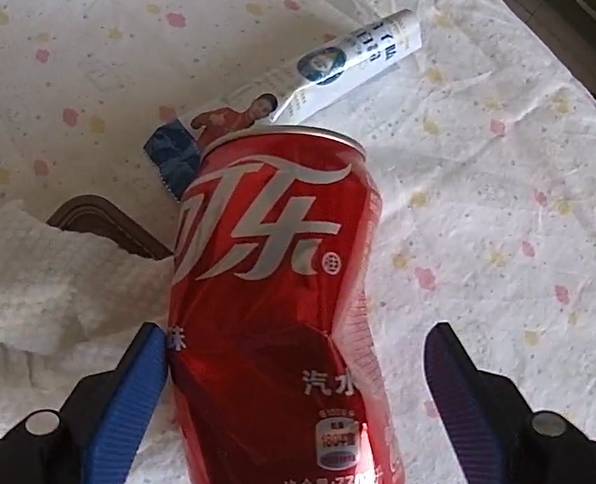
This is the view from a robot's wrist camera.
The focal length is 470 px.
How do the spot at (557, 471) and the dented red can at (281, 325) compare, which is closer to the camera? spot at (557, 471)
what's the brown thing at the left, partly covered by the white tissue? It's a dark brown object with a rounded, raised rim, but most of it is hidden so I can't tell exactly what it is.
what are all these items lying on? A white cloth with pink and yellow spots.
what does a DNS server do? Translates domain names into IP addresses.
Which sits in front relative to the camera, the spot at (158, 272) or the spot at (13, 155)? spot at (158, 272)
Guess how far the spot at (315, 87) is from the lens. Use mm. Roughly is fine. Leave out the unit. 172
Compare the spot at (564, 13) with the spot at (144, 463): which one is closer to the camera? spot at (144, 463)
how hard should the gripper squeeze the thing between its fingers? Gently, the thin metal is already buckled.
